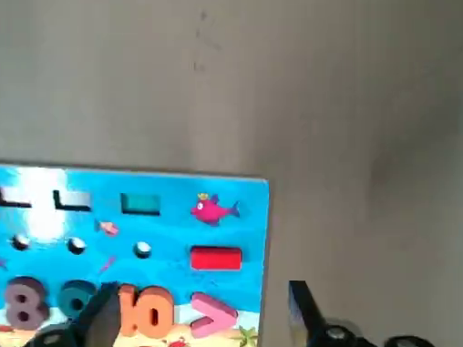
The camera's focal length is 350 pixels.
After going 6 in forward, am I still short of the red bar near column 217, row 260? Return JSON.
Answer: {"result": false}
